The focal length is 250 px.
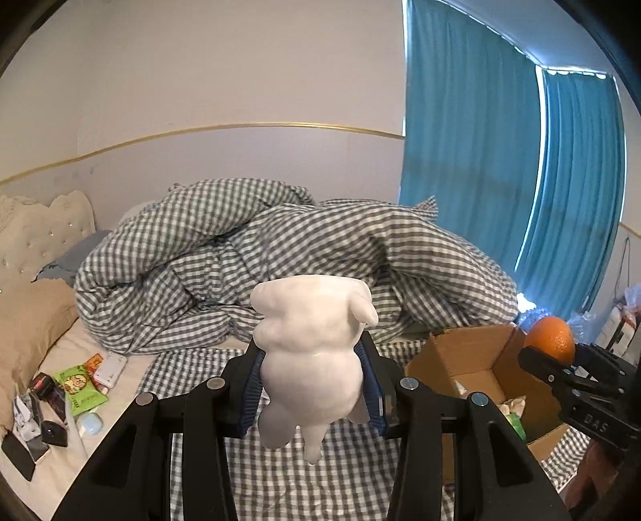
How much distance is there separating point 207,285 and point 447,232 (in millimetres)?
571

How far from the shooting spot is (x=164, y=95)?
3.015 feet

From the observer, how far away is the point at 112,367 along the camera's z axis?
0.439m

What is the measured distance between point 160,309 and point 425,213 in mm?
1033

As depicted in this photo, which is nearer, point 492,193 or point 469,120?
point 469,120

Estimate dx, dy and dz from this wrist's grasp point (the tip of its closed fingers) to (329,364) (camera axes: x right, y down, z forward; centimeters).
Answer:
(0.7, -0.1, -4.3)

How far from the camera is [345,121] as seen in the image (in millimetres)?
1149

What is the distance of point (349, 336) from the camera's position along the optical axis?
0.301ft

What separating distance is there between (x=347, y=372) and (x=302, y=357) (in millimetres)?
18

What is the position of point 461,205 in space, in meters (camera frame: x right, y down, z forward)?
(1.102, -0.506, 1.530)

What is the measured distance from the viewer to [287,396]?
9.1 cm

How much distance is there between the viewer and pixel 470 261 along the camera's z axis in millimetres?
442

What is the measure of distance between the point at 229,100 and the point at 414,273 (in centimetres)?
123.6

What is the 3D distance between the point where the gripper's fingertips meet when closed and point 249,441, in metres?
0.372

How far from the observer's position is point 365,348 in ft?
0.320

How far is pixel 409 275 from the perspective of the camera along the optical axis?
1.699 ft

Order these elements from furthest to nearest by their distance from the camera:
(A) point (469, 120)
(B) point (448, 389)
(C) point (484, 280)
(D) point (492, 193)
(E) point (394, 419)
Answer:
(D) point (492, 193), (A) point (469, 120), (C) point (484, 280), (B) point (448, 389), (E) point (394, 419)

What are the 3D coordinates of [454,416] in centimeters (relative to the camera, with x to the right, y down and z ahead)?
(4.7, 4.6, 6.1)

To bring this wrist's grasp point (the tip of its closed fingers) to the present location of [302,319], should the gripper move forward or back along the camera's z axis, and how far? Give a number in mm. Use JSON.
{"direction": "back", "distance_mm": 36}

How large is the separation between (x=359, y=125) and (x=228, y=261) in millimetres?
1093

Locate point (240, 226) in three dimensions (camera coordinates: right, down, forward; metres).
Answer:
(-0.178, -0.121, 0.596)

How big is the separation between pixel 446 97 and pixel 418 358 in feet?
5.344

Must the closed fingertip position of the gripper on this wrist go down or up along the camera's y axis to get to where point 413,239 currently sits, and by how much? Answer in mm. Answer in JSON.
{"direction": "up", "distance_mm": 105}

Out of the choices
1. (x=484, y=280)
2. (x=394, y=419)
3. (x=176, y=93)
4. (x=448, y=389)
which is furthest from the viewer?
(x=176, y=93)

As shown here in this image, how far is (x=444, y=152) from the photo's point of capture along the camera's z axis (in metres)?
1.319

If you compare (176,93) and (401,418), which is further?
(176,93)

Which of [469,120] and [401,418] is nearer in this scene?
[401,418]
